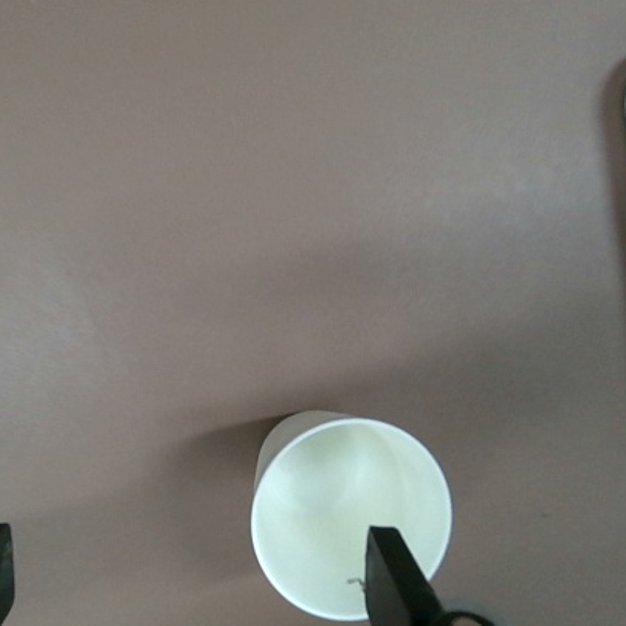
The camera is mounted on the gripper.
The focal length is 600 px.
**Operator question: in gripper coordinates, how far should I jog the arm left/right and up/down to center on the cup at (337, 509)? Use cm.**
Shift 6.7 centimetres right and 4.2 centimetres down.

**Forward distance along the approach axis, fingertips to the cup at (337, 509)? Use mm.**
Looks like 140 millimetres.

